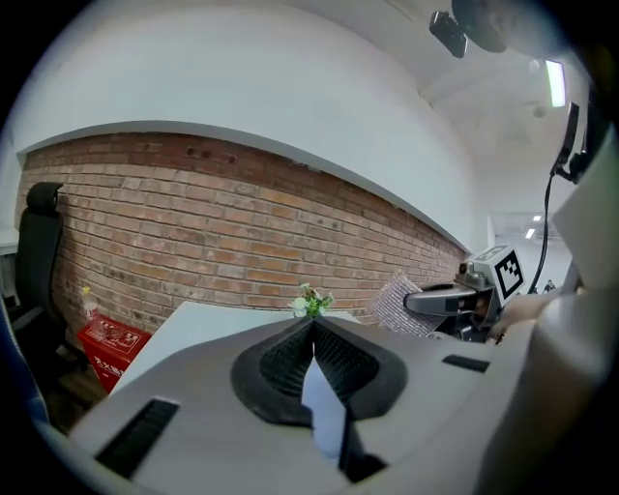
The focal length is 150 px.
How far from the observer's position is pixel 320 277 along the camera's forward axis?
2.309ft

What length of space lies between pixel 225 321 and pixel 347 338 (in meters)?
0.542

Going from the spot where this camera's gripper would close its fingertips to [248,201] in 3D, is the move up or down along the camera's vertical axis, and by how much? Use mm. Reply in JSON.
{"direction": "up", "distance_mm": 237}

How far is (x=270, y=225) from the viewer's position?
59.7 cm

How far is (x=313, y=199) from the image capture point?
2.163 ft

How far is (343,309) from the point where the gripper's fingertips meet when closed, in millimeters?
753

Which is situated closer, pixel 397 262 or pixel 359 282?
pixel 359 282

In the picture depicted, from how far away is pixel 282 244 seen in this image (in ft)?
2.046

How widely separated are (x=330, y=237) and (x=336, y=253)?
90mm

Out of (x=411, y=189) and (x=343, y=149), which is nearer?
(x=343, y=149)

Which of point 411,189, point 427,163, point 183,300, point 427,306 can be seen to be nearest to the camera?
point 427,306

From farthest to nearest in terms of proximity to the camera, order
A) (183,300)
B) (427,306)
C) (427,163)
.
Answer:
(427,163)
(183,300)
(427,306)

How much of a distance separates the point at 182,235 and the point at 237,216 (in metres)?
0.240

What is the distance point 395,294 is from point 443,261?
5.597 ft

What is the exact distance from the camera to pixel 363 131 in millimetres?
568

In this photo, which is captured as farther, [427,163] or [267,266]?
[427,163]

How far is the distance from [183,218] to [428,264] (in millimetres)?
1741

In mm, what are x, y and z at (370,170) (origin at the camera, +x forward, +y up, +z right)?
(600, 351, 279)

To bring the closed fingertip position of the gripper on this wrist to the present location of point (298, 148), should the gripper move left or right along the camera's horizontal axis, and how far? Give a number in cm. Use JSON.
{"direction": "left", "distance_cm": 5.1}

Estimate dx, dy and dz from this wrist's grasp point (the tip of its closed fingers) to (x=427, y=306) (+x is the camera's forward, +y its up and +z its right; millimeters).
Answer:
(55, -32, 157)

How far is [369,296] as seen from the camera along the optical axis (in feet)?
2.770

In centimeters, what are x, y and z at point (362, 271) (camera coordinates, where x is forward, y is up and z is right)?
(80.1, -14.1, 29.6)

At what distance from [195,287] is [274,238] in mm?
393

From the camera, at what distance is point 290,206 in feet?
2.042

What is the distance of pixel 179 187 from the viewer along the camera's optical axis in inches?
17.45

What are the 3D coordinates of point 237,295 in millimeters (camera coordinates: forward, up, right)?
(564, -208, -309)

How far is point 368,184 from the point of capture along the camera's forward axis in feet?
2.101
